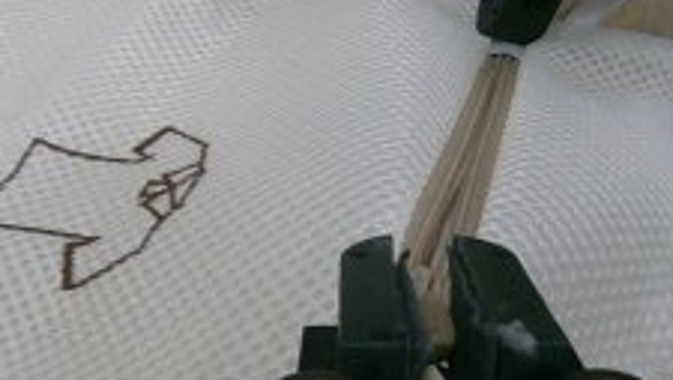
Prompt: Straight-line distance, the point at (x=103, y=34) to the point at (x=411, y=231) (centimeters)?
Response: 13.9 centimeters

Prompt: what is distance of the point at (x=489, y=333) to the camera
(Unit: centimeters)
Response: 8.0 centimeters

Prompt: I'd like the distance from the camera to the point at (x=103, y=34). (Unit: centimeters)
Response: 24.8 centimeters

